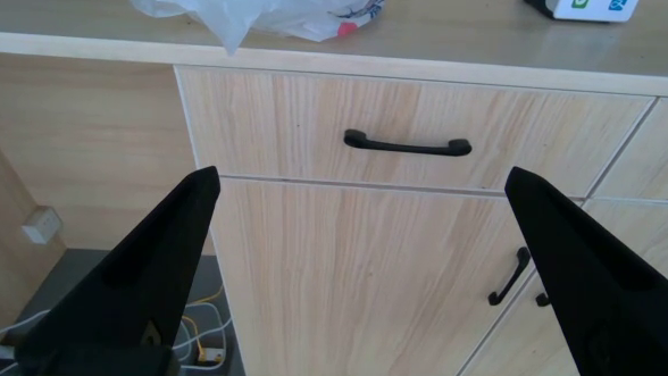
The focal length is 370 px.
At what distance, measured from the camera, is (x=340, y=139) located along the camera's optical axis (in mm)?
387

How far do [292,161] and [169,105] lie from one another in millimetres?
648

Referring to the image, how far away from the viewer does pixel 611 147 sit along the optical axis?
34.8 centimetres

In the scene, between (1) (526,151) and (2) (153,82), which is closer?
(1) (526,151)

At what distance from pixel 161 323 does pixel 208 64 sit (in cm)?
29.4

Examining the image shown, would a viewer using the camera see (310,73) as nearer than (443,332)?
Yes

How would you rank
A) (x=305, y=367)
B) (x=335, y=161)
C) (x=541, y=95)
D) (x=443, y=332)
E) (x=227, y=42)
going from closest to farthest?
(x=227, y=42), (x=541, y=95), (x=335, y=161), (x=443, y=332), (x=305, y=367)

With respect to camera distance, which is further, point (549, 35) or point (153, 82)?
point (153, 82)

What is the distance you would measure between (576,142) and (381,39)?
0.697 ft

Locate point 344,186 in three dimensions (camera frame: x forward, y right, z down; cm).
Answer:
(42.5, 1.3, -0.1)

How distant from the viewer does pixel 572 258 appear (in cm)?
9.2

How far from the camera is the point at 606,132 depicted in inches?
13.41

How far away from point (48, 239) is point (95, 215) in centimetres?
15.1

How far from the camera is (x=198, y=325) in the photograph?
1121 millimetres

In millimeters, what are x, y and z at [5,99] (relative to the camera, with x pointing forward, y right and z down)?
(924, -811, -219)

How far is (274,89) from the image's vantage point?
356 mm

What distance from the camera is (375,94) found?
0.352 meters

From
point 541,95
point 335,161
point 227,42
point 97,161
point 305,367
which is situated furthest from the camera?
point 97,161

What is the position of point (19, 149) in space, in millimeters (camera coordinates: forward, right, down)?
(1020, -858, -106)

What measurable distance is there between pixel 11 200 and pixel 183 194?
4.224 ft

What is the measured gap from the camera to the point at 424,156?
0.391m

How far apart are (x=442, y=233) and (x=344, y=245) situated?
12.6 cm

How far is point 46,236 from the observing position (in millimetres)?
1140
